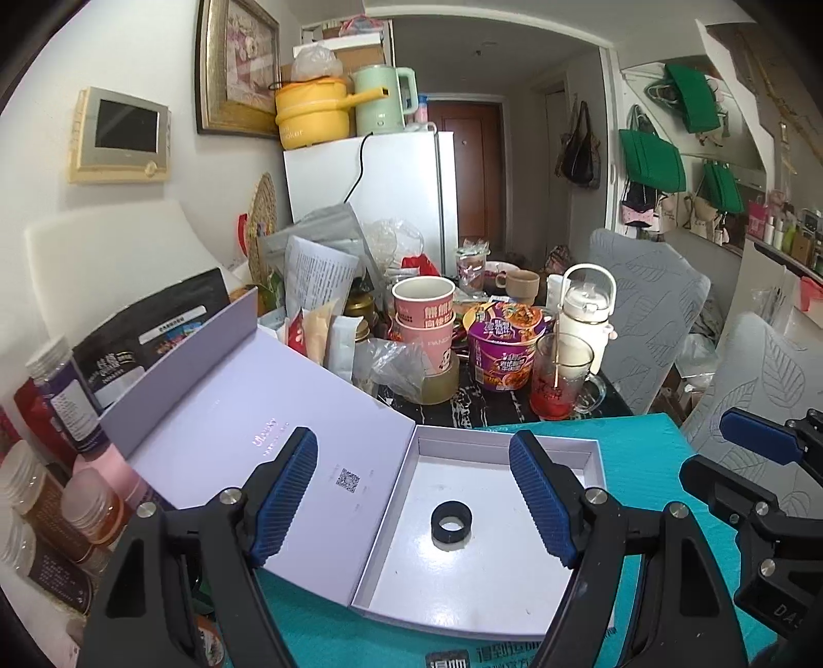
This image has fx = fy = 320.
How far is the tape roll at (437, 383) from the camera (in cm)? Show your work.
Real size ≈ 8.6 cm
Opposite edges: (420, 403), (459, 366)
Size in pixels = √((459 - 420)² + (403 - 366)²) = 54 px
Depth = focal length × real size / size in pixels = 320 × 8.6 / 54 = 51.0 cm
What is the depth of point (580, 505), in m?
0.068
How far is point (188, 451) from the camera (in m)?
0.212
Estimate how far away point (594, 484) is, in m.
0.286
